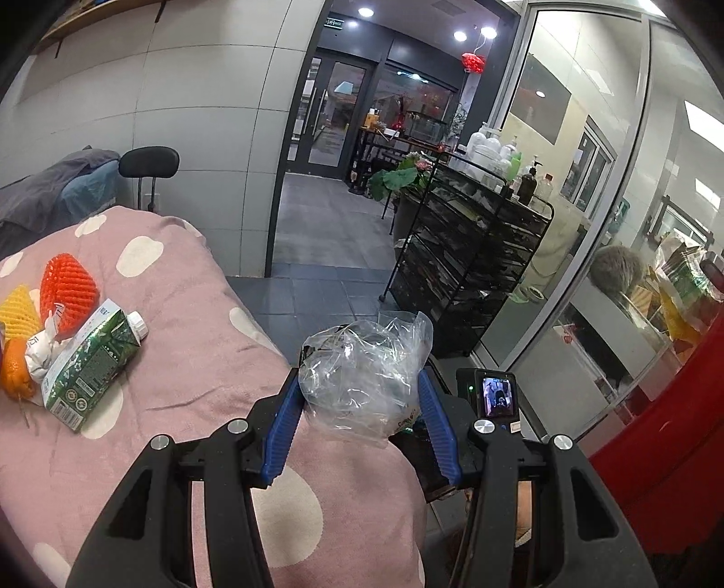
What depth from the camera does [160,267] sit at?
251 millimetres

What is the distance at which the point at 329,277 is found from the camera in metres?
1.618

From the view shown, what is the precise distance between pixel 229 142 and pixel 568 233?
2.591 metres

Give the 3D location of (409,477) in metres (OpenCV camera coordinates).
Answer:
(0.041, 0.159, 0.215)

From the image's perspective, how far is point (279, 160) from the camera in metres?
1.079

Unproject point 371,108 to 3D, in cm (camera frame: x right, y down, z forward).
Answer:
(11.6, -298.2, 348.7)

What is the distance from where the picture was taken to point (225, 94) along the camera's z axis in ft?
2.607

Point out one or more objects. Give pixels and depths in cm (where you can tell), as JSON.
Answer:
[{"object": "white tissue", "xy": [41, 358]}, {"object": "pink spotted bed cover", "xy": [190, 362], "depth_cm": 18.4}, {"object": "red foam net", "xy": [68, 290]}, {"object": "green drink carton", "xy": [88, 358]}, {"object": "black mesh shelf cart", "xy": [466, 272]}, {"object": "yellow foam net", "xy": [18, 312]}]

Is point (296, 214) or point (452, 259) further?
point (296, 214)

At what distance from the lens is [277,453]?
0.077m

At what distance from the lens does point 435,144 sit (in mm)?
3868

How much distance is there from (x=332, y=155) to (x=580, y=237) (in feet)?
11.929

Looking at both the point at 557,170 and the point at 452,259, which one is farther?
the point at 557,170

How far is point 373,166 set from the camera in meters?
3.812

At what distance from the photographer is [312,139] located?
3.682m

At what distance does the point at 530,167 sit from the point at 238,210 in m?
1.313

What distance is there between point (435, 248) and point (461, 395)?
1.009m

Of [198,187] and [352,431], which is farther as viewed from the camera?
[198,187]
